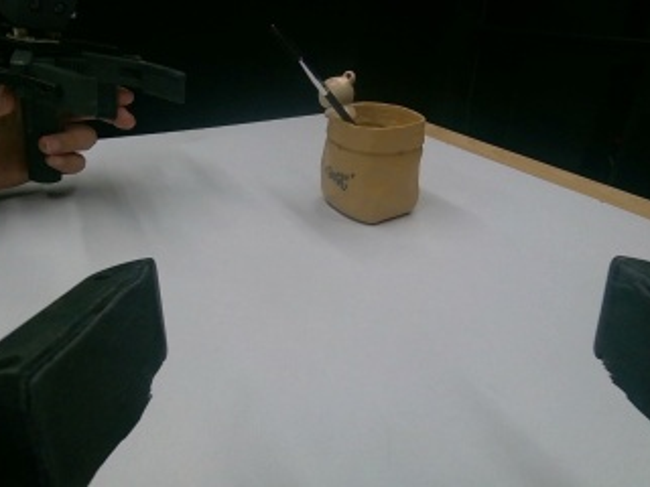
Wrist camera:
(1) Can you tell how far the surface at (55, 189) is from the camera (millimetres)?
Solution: 393 millimetres.
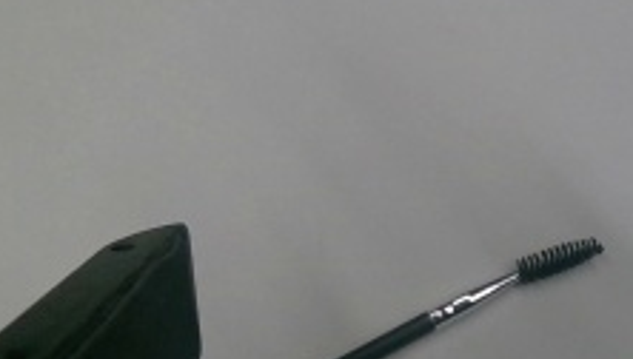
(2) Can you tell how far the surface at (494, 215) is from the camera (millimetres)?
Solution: 187 millimetres.
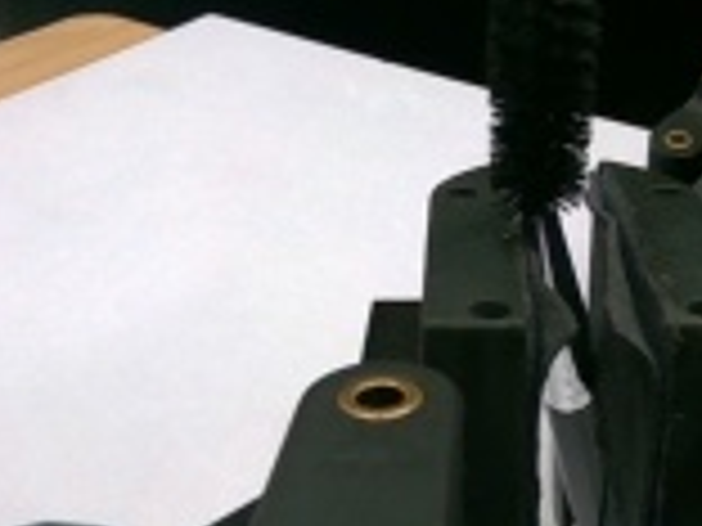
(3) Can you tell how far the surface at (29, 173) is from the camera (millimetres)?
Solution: 458 millimetres.
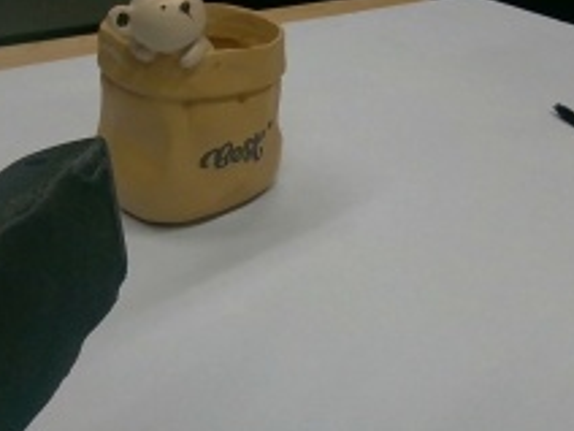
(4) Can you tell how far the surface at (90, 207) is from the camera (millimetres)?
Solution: 81 millimetres.
